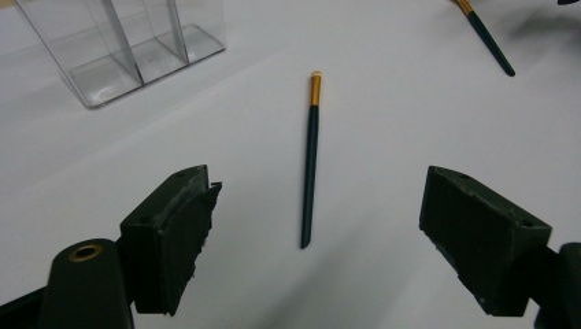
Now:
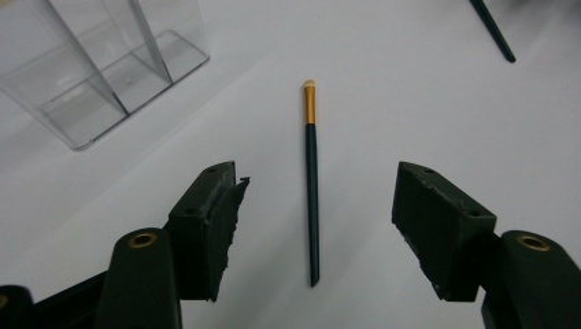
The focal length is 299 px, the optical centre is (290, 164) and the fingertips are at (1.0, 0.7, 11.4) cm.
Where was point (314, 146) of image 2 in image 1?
[316, 125]
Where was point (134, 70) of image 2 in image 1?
[156, 52]
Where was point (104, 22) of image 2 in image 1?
[138, 13]
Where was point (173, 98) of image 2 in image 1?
[187, 75]
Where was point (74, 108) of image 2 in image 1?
[97, 75]
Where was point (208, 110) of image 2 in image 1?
[219, 89]
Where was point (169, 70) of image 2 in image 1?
[188, 53]
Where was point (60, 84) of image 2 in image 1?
[88, 55]
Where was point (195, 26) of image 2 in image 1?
[216, 23]
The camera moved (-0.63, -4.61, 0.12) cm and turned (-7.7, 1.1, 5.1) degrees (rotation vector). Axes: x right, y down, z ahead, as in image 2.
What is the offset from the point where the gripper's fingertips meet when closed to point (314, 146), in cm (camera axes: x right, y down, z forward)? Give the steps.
Same point in image 1: (316, 125)
Lens distortion: small
Without the rotation = (316, 125) rotated by (7.7, -1.1, -5.1) degrees = (305, 81)
Disparity in y = 81 - 146 = -65 px
Pixels from centre = 81 - 164 = -83 px
Depth = (focal length * move down - pixels from centre * move ahead) / disparity = (299 * (-4.61) - (-83) * 0.12) / (-65) = (-1378.39 - (-9.96)) / (-65) = -1368.43 / (-65) = 21.1 cm
Right of the camera = (x - centre x) * depth / focal length = (314 - 290) * 21.1 / 299 = 1.7 cm
Down from the camera = (y - centre y) * depth / focal length = (146 - 164) * 21.1 / 299 = -1.3 cm
From the fingertips = (right, down, depth) - fingertips = (1.7, -1.3, 21.1) - (1.0, 0.7, 11.4) = (0.7, -2.0, 9.7) cm
Between the fingers? no
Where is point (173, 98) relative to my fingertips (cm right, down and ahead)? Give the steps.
Same point in image 1: (187, 75)
Lens distortion: small
Without the rotation = (187, 75) rotated by (7.7, -1.1, -5.1) degrees = (165, 39)
Disparity in y = 39 - 98 = -59 px
Pixels from centre = 39 - 164 = -125 px
Depth = (focal length * move down - pixels from centre * move ahead) / disparity = (299 * (-4.61) - (-125) * 0.12) / (-59) = (-1378.39 - (-15)) / (-59) = -1363.39 / (-59) = 23.1 cm
Right of the camera = (x - centre x) * depth / focal length = (173 - 290) * 23.1 / 299 = -9.0 cm
Down from the camera = (y - centre y) * depth / focal length = (98 - 164) * 23.1 / 299 = -5.1 cm
From the fingertips = (right, down, depth) - fingertips = (-9.0, -5.1, 23.1) - (1.0, 0.7, 11.4) = (-10.0, -5.8, 11.7) cm
Between the fingers? no
